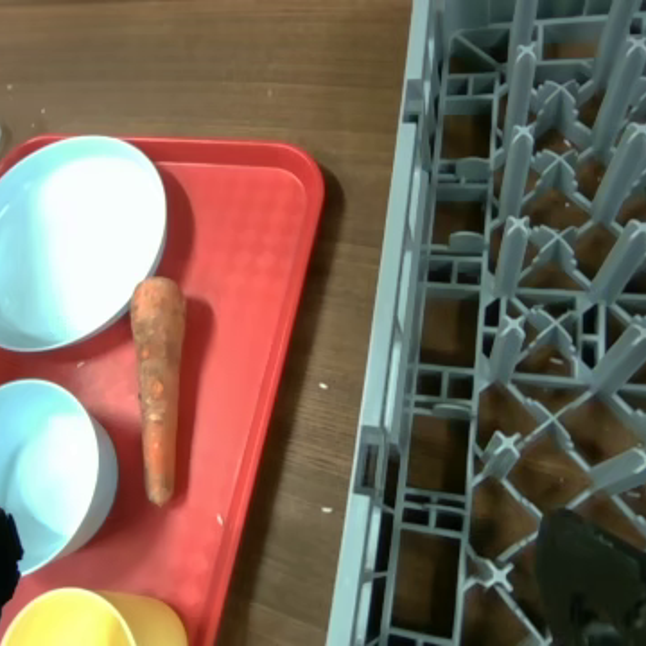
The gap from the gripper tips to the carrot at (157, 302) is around 29.7 cm.
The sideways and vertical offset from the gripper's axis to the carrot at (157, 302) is 7.7 cm left and 7.5 cm down.
